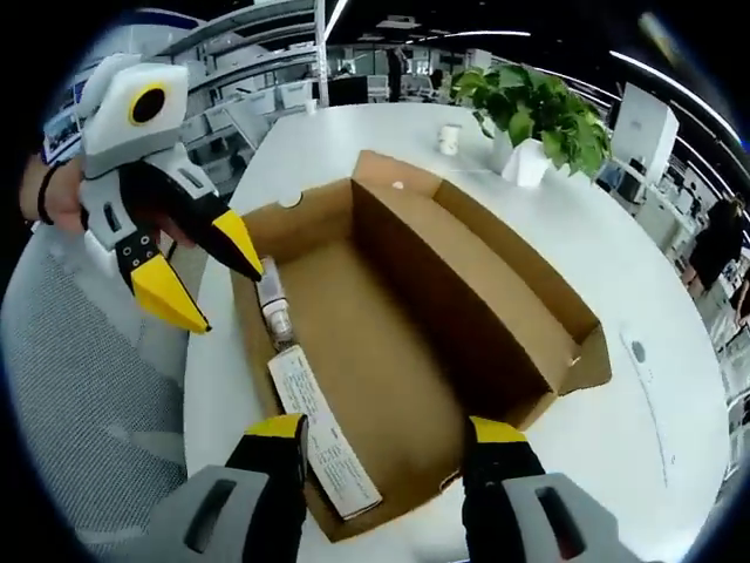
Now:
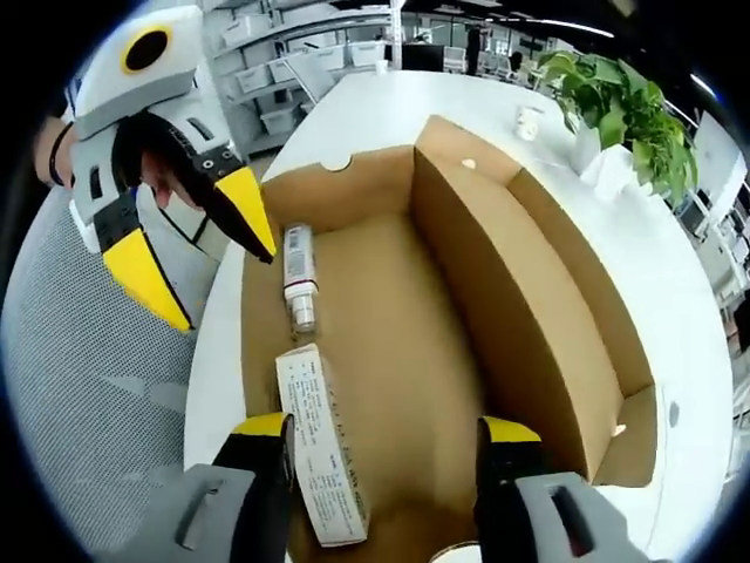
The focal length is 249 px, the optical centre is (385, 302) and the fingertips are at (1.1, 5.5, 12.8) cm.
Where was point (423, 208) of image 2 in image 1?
[366, 230]
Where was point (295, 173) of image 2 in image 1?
[260, 212]
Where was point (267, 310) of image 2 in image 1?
[256, 322]
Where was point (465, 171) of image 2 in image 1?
[396, 192]
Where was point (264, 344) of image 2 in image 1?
[259, 349]
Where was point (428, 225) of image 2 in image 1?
[372, 244]
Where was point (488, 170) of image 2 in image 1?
[415, 187]
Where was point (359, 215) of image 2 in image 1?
[313, 243]
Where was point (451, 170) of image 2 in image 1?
[385, 193]
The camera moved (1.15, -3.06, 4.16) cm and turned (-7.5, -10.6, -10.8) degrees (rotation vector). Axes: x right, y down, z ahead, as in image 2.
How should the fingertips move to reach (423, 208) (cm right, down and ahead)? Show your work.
In image 1: (366, 230)
Lens distortion: too large to triangulate
Depth: about 23.2 cm
Right of the camera: about 3.8 cm
Down from the camera: about -9.4 cm
From the fingertips = (right, down, depth) - fingertips = (3.8, -9.4, 23.2) - (1.1, 5.5, 12.8) = (2.7, -14.9, 10.4) cm
Between the fingers? no
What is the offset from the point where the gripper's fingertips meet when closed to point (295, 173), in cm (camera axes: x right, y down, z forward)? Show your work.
In image 1: (260, 212)
Lens distortion: too large to triangulate
Depth: about 19.3 cm
Right of the camera: about -8.1 cm
Down from the camera: about -11.8 cm
From the fingertips = (right, down, depth) - fingertips = (-8.1, -11.8, 19.3) - (1.1, 5.5, 12.8) = (-9.2, -17.3, 6.5) cm
Between the fingers? no
